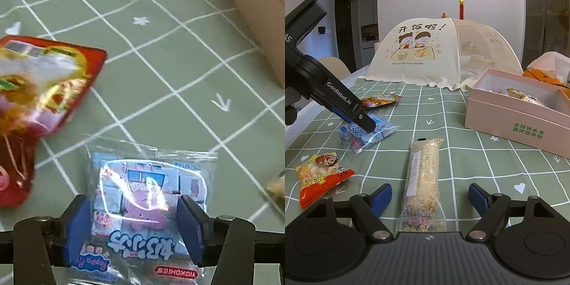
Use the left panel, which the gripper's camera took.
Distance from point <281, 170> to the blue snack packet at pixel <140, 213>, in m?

Close to 0.105 m.

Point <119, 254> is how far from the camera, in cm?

Roughly 15.7 cm from the viewpoint.

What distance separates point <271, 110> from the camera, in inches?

9.0 in from the camera.

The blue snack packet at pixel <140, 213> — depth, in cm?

It's 16.4 cm away.

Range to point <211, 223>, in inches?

4.4 in, roughly.

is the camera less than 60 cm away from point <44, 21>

Yep.

